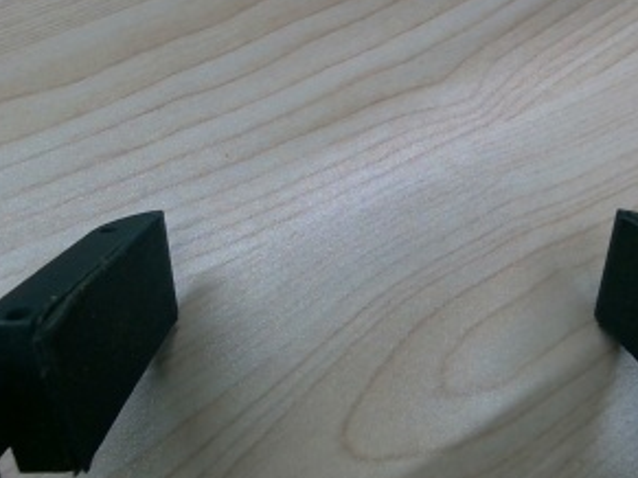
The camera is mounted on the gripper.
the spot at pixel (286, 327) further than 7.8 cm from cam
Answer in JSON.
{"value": true}
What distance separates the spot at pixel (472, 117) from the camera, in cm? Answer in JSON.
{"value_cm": 15.5}
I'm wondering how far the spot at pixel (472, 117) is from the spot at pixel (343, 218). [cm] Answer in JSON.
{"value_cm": 5.7}
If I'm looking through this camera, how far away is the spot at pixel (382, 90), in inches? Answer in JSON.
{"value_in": 6.3}
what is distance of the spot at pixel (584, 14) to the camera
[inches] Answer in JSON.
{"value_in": 6.8}
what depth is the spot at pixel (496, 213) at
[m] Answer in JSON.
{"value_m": 0.141}
